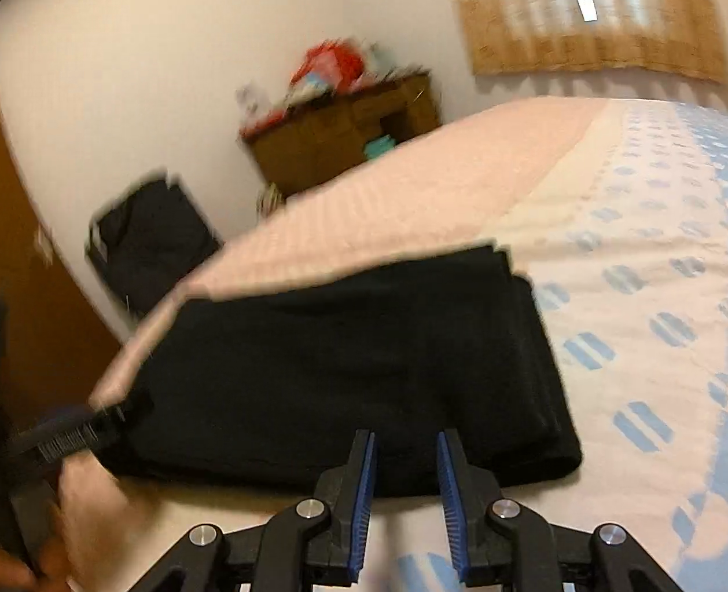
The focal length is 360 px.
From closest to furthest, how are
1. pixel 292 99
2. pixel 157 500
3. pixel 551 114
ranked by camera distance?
pixel 157 500, pixel 551 114, pixel 292 99

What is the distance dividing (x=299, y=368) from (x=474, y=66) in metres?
2.25

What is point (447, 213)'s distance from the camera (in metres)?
0.34

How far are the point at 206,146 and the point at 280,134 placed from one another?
44.5 centimetres

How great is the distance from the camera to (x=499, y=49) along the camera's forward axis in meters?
1.59

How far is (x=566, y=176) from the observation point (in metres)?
0.35

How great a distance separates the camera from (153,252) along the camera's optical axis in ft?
4.88

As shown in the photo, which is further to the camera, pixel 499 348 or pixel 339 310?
pixel 339 310

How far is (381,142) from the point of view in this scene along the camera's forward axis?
1980 mm

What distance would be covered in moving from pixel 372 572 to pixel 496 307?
129mm

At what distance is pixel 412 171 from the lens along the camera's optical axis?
1.708 feet

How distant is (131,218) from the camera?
146.0cm

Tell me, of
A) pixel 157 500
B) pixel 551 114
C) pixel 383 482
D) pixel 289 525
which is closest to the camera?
pixel 289 525

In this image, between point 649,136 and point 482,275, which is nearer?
point 482,275

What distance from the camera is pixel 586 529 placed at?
8.8 cm

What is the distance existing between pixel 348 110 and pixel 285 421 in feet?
5.94

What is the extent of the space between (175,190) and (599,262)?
1.88 meters

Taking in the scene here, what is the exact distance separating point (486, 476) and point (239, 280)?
1.170 ft

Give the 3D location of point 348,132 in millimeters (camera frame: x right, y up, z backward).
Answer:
(-97, 837, -1686)

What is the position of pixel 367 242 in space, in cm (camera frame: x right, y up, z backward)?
(0.3, 5.1, -34.2)

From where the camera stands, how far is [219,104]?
1.70 metres

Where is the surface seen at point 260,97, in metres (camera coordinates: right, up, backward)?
(-0.573, 1.082, -1.654)

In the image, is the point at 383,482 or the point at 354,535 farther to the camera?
the point at 383,482
